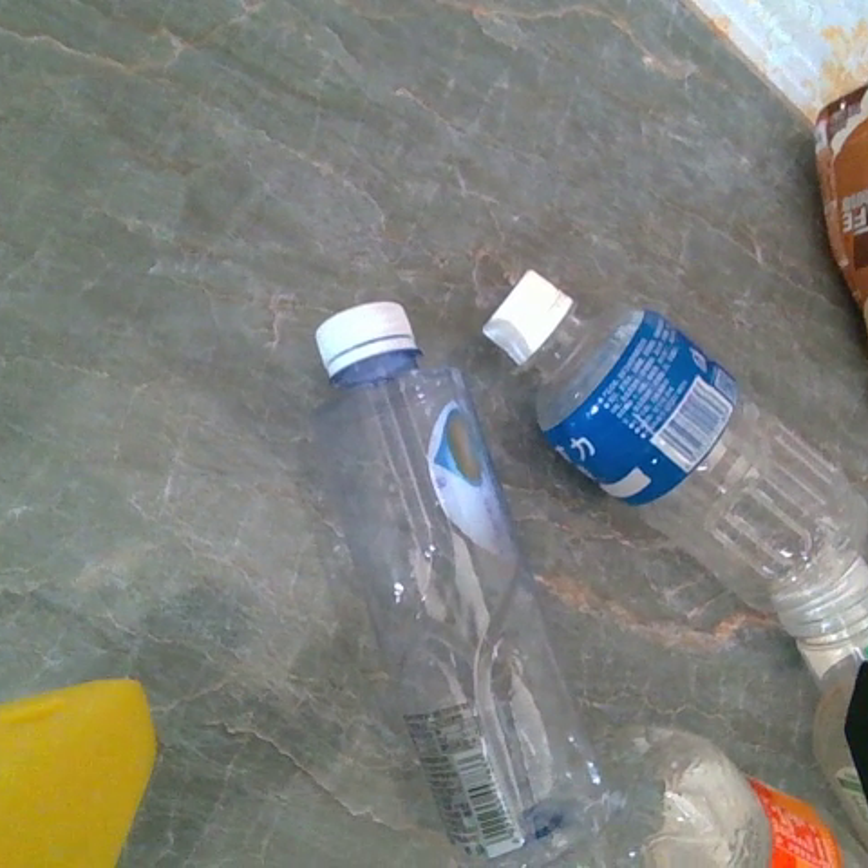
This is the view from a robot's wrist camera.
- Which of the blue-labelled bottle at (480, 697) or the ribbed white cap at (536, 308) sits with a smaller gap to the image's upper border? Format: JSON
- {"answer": "the ribbed white cap"}
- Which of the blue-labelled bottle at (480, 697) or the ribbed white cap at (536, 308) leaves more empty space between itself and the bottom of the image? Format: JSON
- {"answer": "the ribbed white cap"}
